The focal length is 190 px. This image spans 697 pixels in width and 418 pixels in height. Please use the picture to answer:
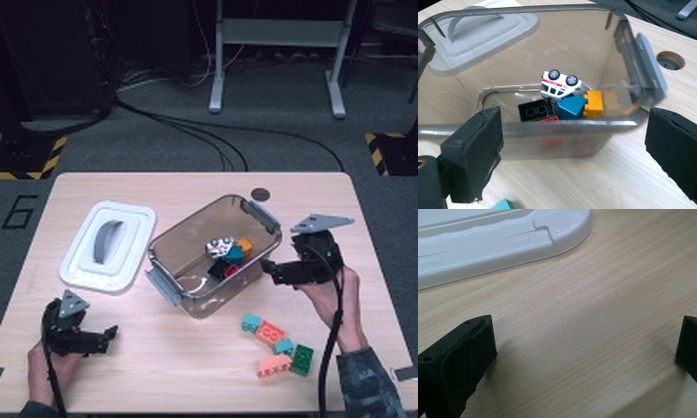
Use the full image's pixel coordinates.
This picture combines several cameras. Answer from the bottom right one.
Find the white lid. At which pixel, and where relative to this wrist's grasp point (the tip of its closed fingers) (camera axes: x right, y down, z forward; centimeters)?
(471,244), offset (-7.2, -5.3, 1.3)

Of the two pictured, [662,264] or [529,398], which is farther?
[662,264]

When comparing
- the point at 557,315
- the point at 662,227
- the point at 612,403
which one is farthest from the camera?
the point at 662,227

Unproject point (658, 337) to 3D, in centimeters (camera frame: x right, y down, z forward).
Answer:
(5.6, 1.3, 10.1)

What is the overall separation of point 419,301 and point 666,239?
170 mm

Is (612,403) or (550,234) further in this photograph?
(550,234)

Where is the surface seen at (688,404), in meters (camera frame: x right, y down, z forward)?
(0.063, 0.044, 0.086)

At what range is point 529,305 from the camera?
0.375 ft

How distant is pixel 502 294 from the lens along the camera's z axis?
119 millimetres

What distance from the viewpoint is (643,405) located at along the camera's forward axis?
0.287 ft

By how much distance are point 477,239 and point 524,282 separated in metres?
0.044

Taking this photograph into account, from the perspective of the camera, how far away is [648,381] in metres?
0.092

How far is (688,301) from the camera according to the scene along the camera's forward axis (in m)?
0.109

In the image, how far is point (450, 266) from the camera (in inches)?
4.61

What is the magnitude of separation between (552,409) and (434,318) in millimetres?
85

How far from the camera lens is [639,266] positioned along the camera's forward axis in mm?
122

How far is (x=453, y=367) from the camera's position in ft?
0.206

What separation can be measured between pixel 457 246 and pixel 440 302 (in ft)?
0.123
